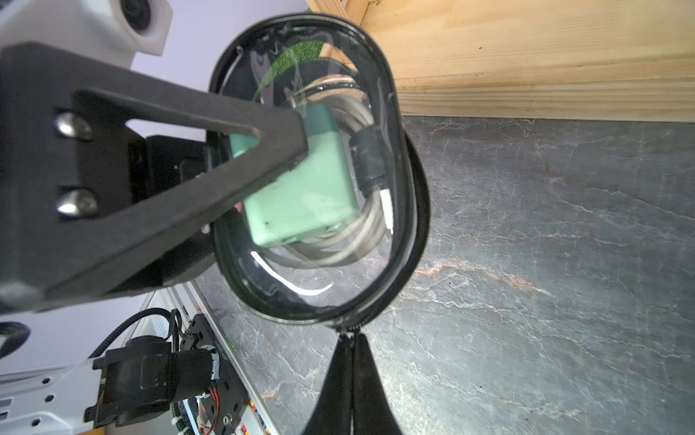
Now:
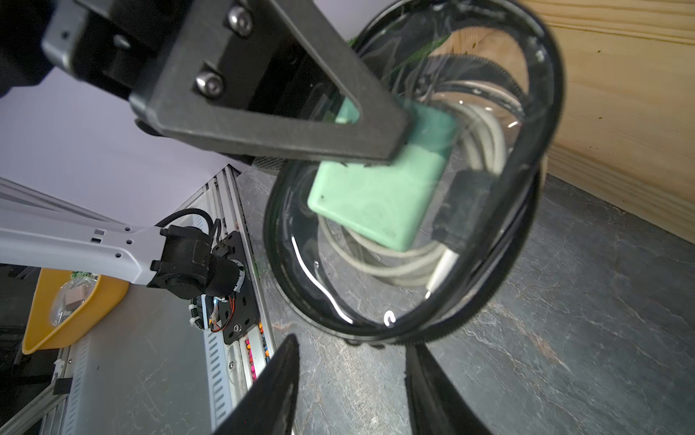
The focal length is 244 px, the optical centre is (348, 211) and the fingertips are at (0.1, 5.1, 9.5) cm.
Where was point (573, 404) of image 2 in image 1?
[567, 326]
